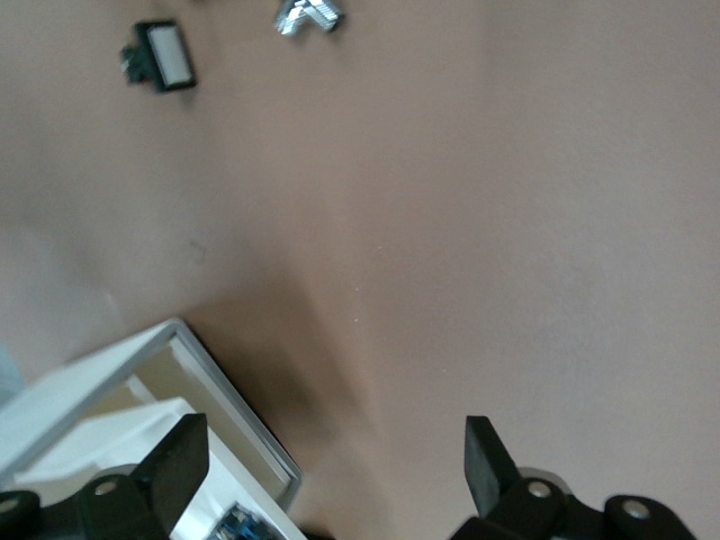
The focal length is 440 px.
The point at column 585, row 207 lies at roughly 297 millimetres from the camera.
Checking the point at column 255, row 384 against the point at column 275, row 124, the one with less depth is the point at column 275, row 124.
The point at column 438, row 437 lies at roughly 457 millimetres from the camera.
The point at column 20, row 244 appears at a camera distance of 573 millimetres.
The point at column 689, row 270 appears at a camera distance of 292 millimetres.
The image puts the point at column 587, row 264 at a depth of 315 millimetres.
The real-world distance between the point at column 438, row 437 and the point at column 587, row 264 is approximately 243 millimetres.
